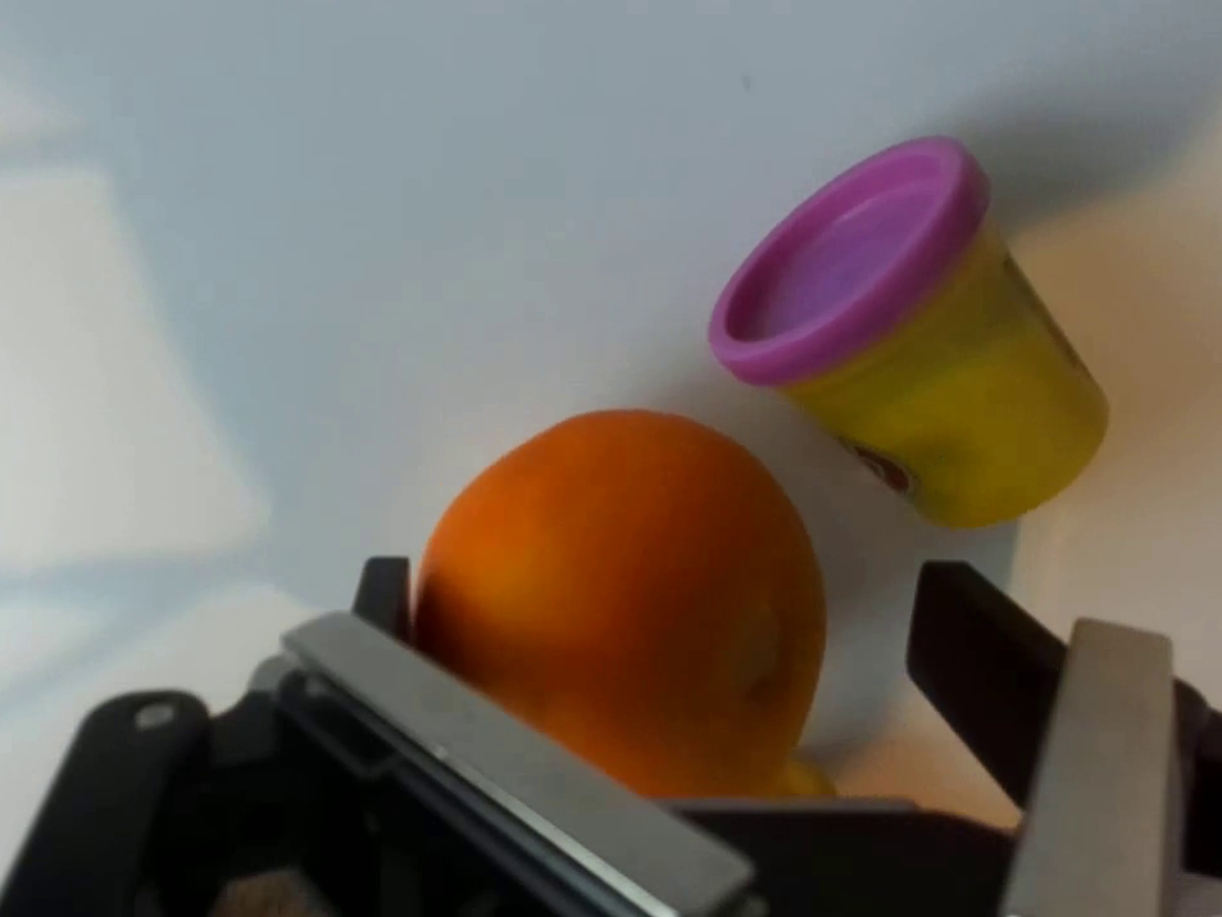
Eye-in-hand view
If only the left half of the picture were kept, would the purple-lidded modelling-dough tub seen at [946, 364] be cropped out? yes
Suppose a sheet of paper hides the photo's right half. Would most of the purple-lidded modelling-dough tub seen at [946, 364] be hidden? yes
